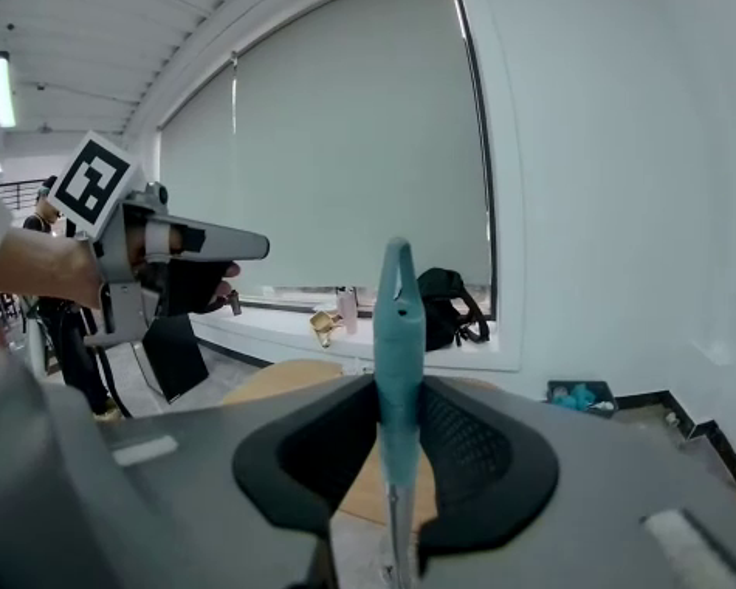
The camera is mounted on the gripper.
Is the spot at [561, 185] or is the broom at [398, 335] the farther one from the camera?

spot at [561, 185]

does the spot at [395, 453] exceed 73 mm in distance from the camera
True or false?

True

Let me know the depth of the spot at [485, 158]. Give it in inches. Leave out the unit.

34.3

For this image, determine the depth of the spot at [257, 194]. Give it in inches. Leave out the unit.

59.1

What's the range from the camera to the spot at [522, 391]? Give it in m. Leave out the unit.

0.915

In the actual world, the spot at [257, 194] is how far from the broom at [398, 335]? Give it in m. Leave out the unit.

1.767

